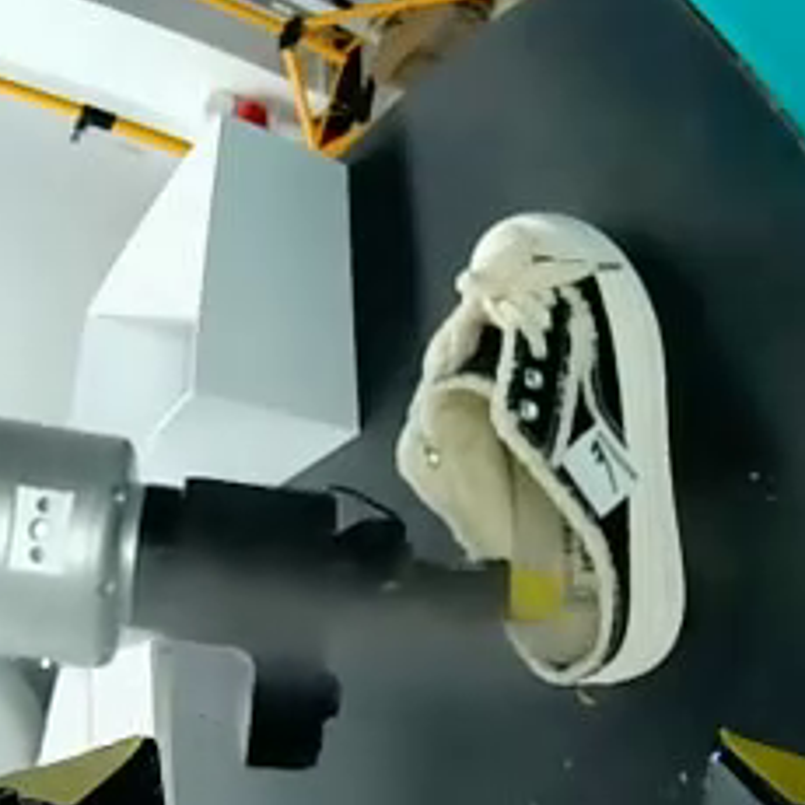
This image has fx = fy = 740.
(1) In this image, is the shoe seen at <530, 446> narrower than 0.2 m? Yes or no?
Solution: yes
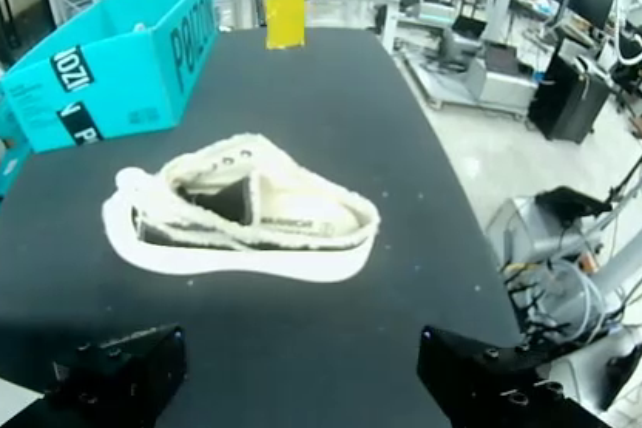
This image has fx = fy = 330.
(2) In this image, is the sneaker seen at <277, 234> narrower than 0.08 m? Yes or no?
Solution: no
